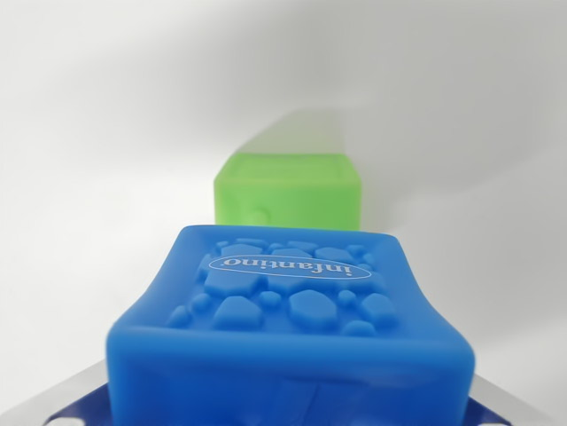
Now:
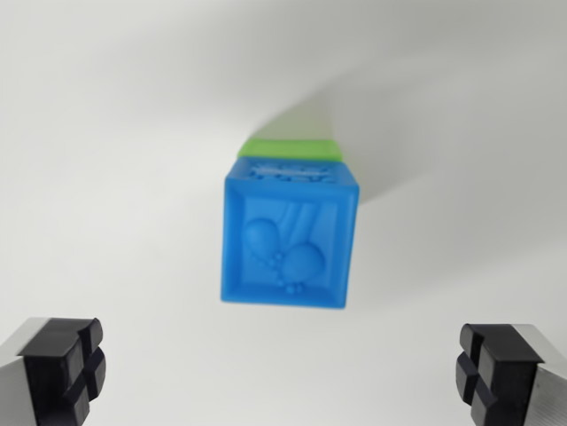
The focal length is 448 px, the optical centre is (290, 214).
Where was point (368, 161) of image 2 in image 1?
[390, 182]
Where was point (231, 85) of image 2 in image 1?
[210, 83]
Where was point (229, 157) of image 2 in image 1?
[208, 177]
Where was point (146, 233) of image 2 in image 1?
[103, 274]
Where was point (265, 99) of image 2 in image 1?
[255, 102]
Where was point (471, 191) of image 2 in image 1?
[525, 221]
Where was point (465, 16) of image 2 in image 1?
out of view
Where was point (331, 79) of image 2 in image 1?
[344, 75]
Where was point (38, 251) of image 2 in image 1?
out of view
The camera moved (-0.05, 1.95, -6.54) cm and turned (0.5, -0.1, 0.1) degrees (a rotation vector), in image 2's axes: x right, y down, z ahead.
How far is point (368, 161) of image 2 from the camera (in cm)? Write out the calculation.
Match in image 1: (390, 182)
Lens distortion: small
Corrected for the turn = (390, 182) rotated by (-0.5, 0.1, -0.1) degrees = (391, 186)
Parallax in y = 186 - 161 = 25 px
Pixels from centre = 186 - 214 = -28 px
Depth = (focal length · move down - pixels from centre · move ahead) / parallax = (448 · 1.95 - (-28) · (-6.54)) / 25 = (873.6 - 183.12) / 25 = 690.48 / 25 = 27.6 cm
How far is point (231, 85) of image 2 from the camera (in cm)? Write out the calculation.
Match in image 1: (210, 83)
Lens distortion: small
Corrected for the turn = (210, 83) rotated by (-0.5, 0.1, -0.1) degrees = (211, 87)
Parallax in x = 211 - 231 = -20 px
Pixels from centre = 211 - 290 = -79 px
Depth = (focal length · move right - pixels from centre · move ahead) / parallax = (448 · (-0.05) - (-79) · (-6.54)) / (-20) = (-22.4 - 516.66) / (-20) = -539.06 / (-20) = 27.0 cm
